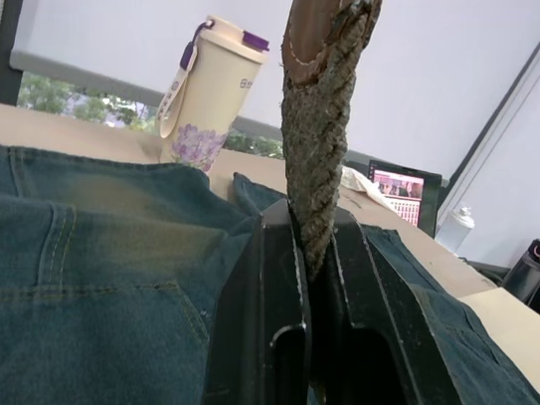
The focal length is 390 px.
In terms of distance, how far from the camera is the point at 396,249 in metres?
0.569

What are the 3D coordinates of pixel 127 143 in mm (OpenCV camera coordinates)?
(-174, -72, 472)

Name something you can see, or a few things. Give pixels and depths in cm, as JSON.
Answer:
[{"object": "braided belt", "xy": [327, 99], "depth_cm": 6.5}]

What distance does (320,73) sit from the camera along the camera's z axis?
0.222ft

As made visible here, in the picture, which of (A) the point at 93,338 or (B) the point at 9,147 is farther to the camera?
(B) the point at 9,147

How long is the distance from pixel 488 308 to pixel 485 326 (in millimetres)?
69

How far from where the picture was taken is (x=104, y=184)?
35.7 cm

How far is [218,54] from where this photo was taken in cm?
42.2

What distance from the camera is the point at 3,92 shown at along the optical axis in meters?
0.593

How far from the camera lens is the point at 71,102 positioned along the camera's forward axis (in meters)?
0.669

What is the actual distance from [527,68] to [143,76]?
1.258m

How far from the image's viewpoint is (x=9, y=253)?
227 mm

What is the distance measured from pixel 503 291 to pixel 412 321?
692 mm

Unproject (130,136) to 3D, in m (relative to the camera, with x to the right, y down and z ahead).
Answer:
(-0.179, -0.084, 0.497)

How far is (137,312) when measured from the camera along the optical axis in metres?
0.239

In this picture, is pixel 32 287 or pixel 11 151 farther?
pixel 11 151

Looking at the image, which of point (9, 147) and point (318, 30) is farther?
point (9, 147)

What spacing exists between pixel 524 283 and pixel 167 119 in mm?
968
